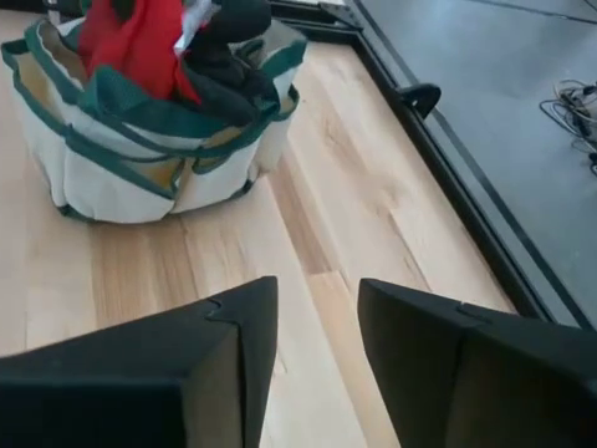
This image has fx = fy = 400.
Input: Work out how far the point at (580, 146) is from the camera's viewpoint. Report lengths in centimetres. Tell me briefly.
Output: Roughly 289.8 cm from the viewpoint.
Input: Work out how far the point at (198, 172) is from the camera's viewpoint. Report lengths in centimetres. Tell me briefly.
Output: Roughly 29.0 cm from the viewpoint.
Input: Work out how far the point at (222, 205) is from the camera's viewpoint. Report lengths in centimetres. Tell me briefly.
Output: Roughly 38.2 cm from the viewpoint.
Input: Work out how far the point at (41, 293) is from the camera's viewpoint. Report lengths in centimetres. Tell me briefly.
Output: Roughly 28.2 cm from the viewpoint.
Input: Work out how far the point at (570, 198) is from the camera's viewpoint. Report lengths in centimetres. Tell me briefly.
Output: Roughly 247.3 cm from the viewpoint.
Input: Work out how far the point at (462, 421) is from the camera's viewpoint. Report lengths in centimetres. Tell me briefly.
Output: Roughly 6.0 cm from the viewpoint.
Input: please estimate depth for the point at (238, 263)
Report lengths in centimetres. Answer in a sentence.
Output: That's 35.3 cm.
